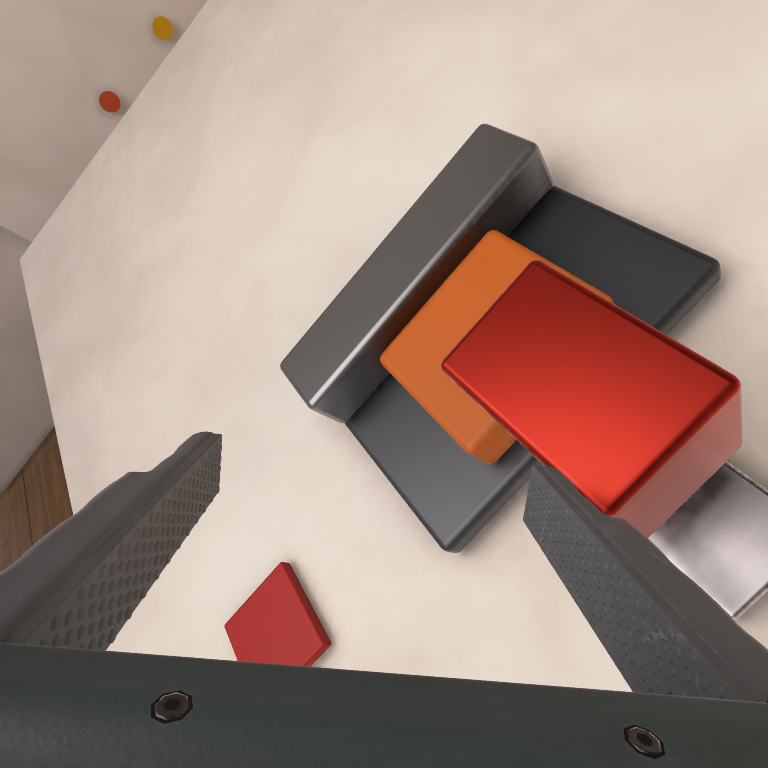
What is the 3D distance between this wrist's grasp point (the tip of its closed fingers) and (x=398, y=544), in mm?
313

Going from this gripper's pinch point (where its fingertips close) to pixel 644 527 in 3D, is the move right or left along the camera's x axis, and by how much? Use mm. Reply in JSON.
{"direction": "right", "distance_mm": 137}

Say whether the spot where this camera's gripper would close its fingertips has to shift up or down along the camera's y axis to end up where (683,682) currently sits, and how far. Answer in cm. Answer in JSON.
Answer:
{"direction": "down", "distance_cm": 2.3}

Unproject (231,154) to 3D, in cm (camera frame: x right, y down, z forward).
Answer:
(-28.2, -42.4, 95.9)

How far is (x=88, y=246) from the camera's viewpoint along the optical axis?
1187mm

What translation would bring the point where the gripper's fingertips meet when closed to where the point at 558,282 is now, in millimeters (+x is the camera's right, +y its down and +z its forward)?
(93, -89, 62)

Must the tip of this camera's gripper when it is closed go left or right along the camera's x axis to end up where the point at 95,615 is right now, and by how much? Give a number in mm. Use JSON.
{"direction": "left", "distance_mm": 58}

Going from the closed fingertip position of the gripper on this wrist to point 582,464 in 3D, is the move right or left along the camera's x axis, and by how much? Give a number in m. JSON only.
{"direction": "right", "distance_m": 0.091}

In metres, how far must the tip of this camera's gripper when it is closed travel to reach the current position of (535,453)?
0.084

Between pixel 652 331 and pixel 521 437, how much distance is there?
0.075m

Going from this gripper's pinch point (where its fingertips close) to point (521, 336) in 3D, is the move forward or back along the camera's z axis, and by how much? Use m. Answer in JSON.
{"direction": "forward", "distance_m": 0.063}

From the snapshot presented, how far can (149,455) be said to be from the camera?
2.528 ft

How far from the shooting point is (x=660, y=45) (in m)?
0.528

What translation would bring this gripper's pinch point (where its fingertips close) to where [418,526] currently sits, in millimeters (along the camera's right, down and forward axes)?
(36, 97, 285)

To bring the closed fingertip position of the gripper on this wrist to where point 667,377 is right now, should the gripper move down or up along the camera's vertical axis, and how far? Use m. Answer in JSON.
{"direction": "up", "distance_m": 0.040}

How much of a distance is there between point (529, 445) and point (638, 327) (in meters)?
0.073

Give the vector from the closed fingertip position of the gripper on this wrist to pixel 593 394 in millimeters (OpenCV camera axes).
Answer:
(99, -32, 32)

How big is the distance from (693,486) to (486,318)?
0.140m

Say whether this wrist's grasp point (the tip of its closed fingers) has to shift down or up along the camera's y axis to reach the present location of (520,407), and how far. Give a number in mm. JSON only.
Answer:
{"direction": "up", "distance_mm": 26}

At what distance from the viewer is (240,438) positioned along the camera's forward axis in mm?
672
